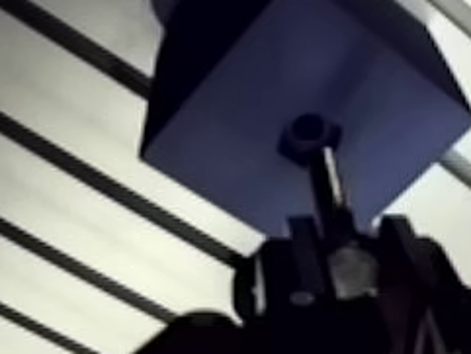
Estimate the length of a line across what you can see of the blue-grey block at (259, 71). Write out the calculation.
True span ≈ 10.0 cm
Endpoints: (176, 6), (403, 186)
Span in pixels = sqrt((403 - 176)^2 + (186 - 6)^2) = 290 px
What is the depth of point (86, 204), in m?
0.327
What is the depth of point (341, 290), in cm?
17.0
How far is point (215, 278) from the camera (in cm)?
35.1
